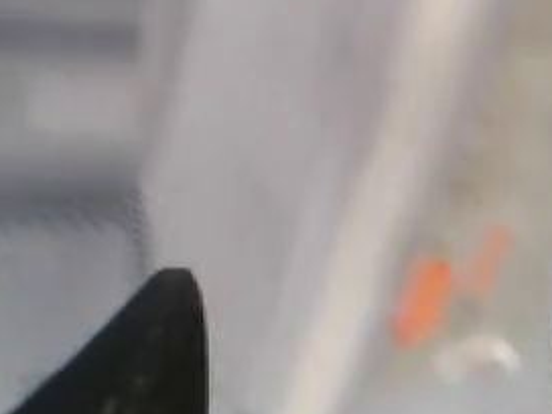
Input: What depth would a depth sensor at the camera report for the spot at <228, 226>, in cm? Just the number.
Output: 18.6
Input: Give me the range from the camera to the spot at <498, 220>. Answer in cm. Just the number.
Output: 15.9
Input: how far away is the spot at <9, 277> from the camera in this shot
Answer in cm. Just the number.
Output: 32.8
Input: depth from camera for the spot at <496, 165>
Answer in cm. Just the number.
Output: 15.0
Input: How distant is the spot at <496, 165> from the spot at <195, 270>, in cm? Just the number.
Output: 7.6
Input: i need the depth for the spot at <122, 7>
Answer in cm. Just the number.
Output: 36.0
